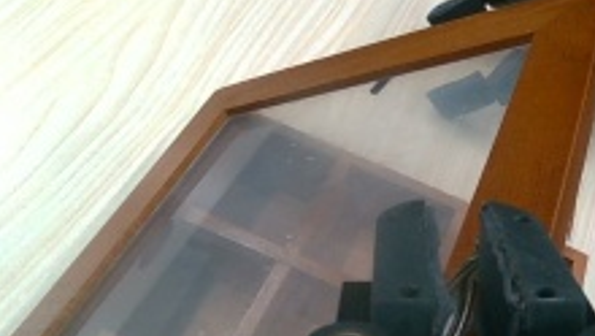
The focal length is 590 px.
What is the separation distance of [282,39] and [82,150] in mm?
154

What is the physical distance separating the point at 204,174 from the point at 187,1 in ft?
0.62

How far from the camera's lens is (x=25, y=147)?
0.35 meters

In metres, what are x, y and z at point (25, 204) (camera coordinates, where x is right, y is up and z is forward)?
(-0.138, -0.020, 0.330)

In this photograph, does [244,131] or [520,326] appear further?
[244,131]

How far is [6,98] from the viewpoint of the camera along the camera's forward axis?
37.5 cm

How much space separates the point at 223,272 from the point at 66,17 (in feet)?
0.84

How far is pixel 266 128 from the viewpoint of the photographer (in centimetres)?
29.9

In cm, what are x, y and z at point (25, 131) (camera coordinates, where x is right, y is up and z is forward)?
(-14.9, 1.9, 36.1)

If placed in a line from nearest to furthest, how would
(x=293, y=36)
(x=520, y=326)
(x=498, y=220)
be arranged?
(x=520, y=326) → (x=498, y=220) → (x=293, y=36)

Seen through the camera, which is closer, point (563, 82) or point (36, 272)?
point (563, 82)

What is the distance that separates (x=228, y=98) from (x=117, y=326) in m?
0.14

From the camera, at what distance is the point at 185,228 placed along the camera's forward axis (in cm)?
27.4

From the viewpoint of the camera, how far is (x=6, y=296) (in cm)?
29.8

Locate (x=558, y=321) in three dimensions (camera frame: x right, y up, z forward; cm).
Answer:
(3.4, -2.0, 7.1)

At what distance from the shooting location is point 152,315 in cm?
24.4

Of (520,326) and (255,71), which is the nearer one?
(520,326)

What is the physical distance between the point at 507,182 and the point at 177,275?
15.3cm

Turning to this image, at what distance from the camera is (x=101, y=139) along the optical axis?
0.36 m

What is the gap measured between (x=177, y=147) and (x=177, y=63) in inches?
4.29

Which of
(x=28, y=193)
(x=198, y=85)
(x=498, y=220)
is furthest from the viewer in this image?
(x=198, y=85)

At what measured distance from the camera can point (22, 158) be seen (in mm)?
349

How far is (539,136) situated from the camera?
15.8 cm
